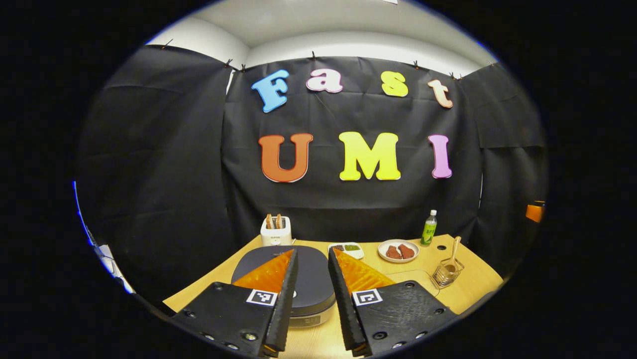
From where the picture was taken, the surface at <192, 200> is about sixty-five centimetres away.
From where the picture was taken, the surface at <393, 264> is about fifty centimetres away.
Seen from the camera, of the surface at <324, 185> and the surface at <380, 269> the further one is the surface at <324, 185>.
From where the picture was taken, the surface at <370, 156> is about seventy-seven centimetres away.
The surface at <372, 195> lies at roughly seventy-seven centimetres from the camera.
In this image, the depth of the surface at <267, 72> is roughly eighty-two centimetres.
